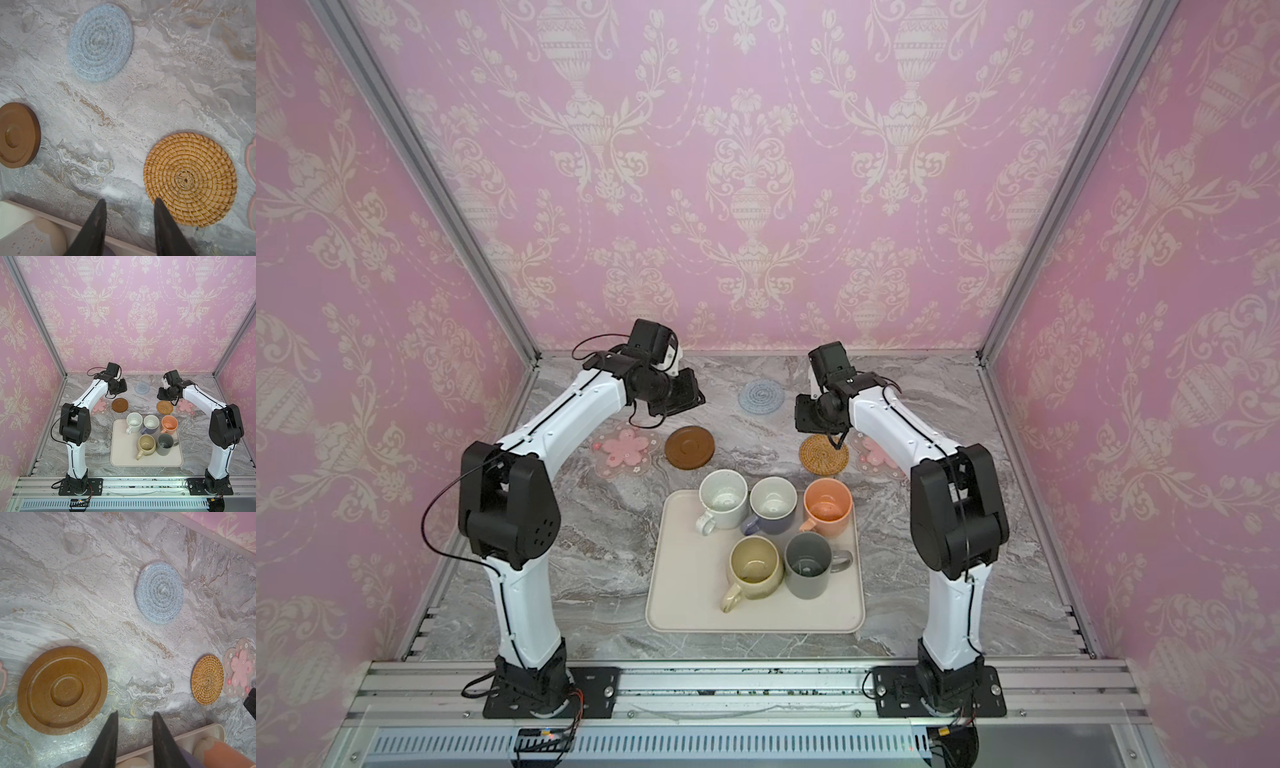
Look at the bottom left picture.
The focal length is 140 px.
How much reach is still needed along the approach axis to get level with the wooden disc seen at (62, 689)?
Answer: 84 mm
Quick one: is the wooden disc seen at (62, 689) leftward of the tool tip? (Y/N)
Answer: Y
